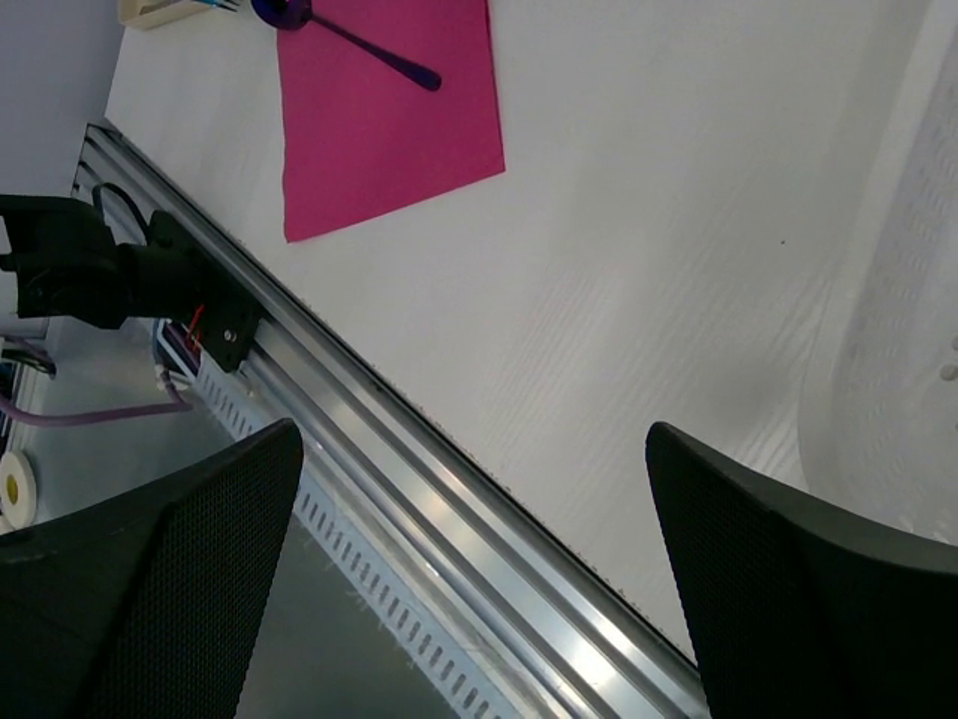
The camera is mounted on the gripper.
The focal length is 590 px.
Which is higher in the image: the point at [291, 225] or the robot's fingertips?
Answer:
In the image, the point at [291, 225] appears higher than the robot's fingertips.
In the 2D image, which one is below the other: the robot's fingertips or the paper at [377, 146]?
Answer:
In the 2D image, the robot's fingertips are below the paper at [377, 146].
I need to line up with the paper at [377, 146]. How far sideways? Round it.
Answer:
About 7 centimeters left, I think.
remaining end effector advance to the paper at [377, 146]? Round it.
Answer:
29 centimeters more.
